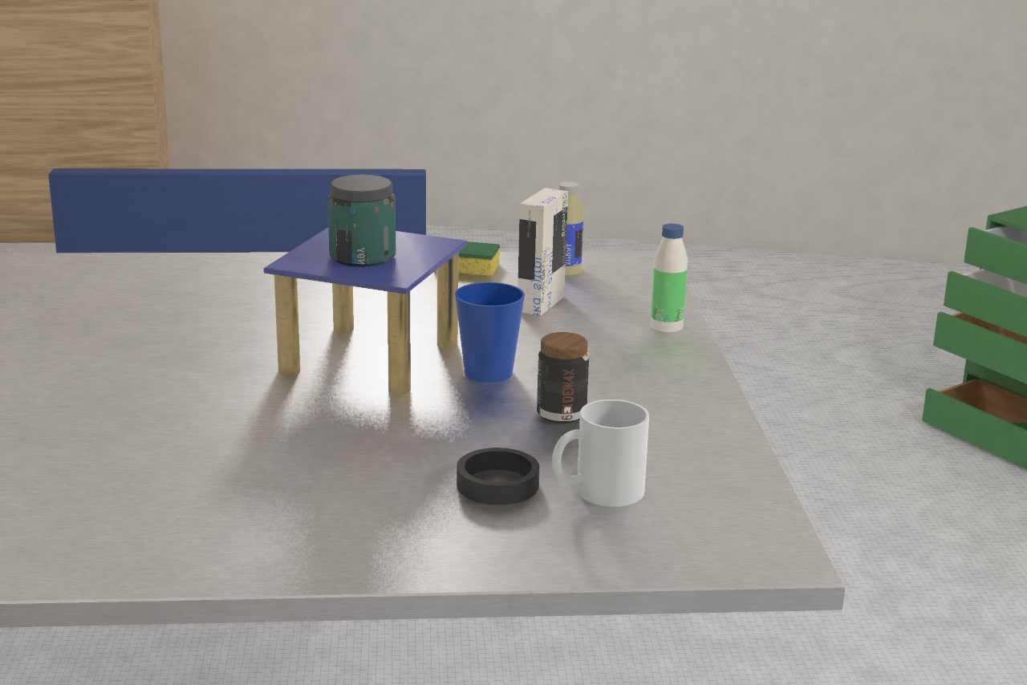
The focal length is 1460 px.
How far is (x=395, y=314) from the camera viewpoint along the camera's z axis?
183.8cm

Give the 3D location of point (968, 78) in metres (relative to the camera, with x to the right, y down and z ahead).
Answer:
(1.275, -0.740, 4.096)

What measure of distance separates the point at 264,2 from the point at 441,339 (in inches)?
103.76

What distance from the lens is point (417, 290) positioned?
7.329 feet

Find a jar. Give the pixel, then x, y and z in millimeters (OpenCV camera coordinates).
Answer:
(362, 220), at (-192, -154, 1853)

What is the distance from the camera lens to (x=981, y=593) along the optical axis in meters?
2.62

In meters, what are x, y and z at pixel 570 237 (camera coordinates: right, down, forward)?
(0.090, -0.165, 2.290)

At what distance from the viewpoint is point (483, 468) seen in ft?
5.53

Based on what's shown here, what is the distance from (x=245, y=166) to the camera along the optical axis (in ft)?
15.01

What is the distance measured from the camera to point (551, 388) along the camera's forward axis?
5.868 feet

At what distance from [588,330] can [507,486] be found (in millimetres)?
533

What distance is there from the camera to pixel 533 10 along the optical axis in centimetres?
423.7

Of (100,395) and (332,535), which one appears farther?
(100,395)

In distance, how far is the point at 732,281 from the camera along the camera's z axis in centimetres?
411.5

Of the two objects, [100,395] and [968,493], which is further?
[968,493]

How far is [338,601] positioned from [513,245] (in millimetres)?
2985

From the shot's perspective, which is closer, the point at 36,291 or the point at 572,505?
the point at 572,505

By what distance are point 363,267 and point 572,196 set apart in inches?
19.94
